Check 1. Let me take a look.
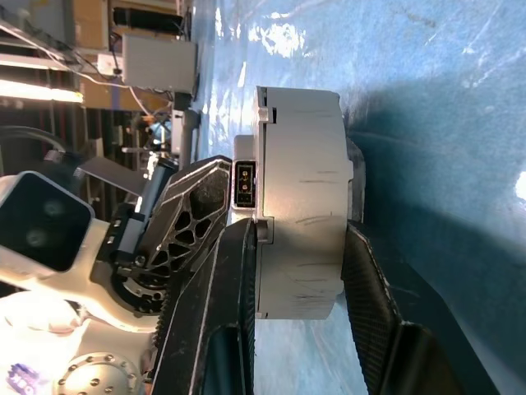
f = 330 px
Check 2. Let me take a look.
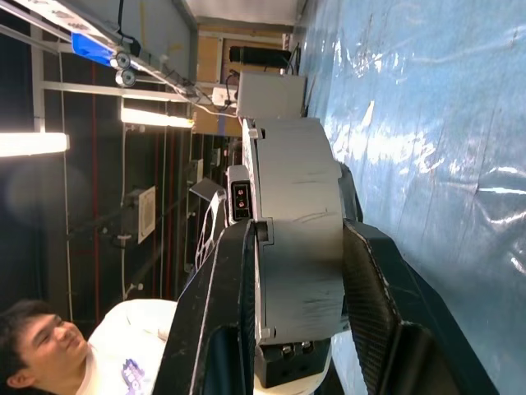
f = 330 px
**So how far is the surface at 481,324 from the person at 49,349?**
about 105.0 centimeters

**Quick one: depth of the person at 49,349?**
about 86.8 centimeters

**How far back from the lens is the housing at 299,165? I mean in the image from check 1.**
about 9.1 centimeters

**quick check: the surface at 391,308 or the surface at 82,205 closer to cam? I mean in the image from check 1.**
the surface at 391,308

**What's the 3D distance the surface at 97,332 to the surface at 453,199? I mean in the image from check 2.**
about 110.6 centimeters

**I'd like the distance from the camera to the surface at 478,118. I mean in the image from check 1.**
about 7.6 centimeters

